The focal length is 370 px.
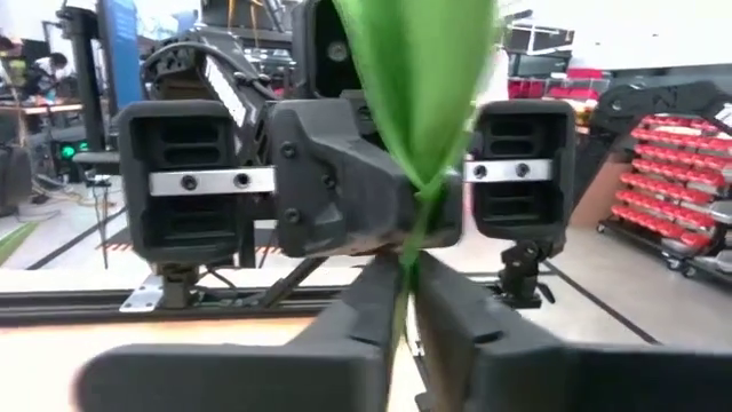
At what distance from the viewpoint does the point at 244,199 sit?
0.526 ft

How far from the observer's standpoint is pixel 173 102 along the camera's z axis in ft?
0.460

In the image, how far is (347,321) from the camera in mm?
66

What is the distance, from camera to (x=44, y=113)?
4.069 m

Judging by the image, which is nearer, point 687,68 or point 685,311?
point 685,311

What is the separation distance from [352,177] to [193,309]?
59.5 cm

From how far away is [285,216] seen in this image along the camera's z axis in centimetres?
14.0

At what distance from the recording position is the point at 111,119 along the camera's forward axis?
106.9 cm

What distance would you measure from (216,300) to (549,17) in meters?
5.730

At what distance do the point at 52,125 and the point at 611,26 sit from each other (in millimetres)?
6855

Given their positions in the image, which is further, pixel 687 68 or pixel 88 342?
pixel 687 68

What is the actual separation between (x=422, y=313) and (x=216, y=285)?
2.146ft

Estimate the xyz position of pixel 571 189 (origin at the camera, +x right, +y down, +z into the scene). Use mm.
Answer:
(93, -9, 170)

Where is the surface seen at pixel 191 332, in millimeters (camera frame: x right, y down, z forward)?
(-275, 190, 570)

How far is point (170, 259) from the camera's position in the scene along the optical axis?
0.147 meters

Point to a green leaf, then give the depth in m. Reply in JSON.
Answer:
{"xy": [423, 93], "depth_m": 0.077}

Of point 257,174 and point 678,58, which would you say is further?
point 678,58

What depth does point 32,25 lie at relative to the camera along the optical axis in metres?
4.153
